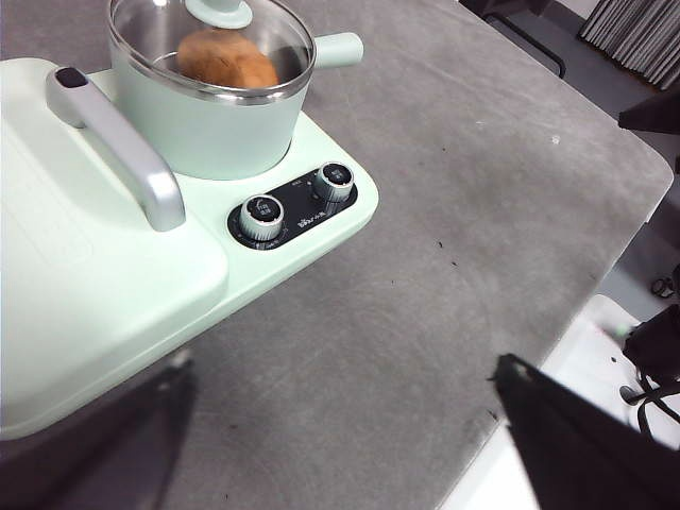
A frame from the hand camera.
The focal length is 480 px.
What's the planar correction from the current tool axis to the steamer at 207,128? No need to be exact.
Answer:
To line the gripper up with the steamer at 207,128 in its own frame, it should move 11 cm left and 3 cm up.
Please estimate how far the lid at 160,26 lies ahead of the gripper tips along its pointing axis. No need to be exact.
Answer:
The lid at 160,26 is 32 cm ahead.
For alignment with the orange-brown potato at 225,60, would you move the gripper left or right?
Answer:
I'd say left.
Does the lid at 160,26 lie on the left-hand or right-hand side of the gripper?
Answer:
I'd say left.
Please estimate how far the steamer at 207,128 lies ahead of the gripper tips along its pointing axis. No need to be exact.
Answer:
About 26 cm along the axis.
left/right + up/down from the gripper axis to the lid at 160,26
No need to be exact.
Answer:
The alignment correction needed for the lid at 160,26 in the gripper frame is 15 cm left and 11 cm up.
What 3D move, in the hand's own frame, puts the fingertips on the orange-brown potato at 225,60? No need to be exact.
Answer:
Move the gripper 9 cm left, 8 cm up and 29 cm forward.
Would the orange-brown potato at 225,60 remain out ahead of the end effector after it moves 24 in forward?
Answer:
No
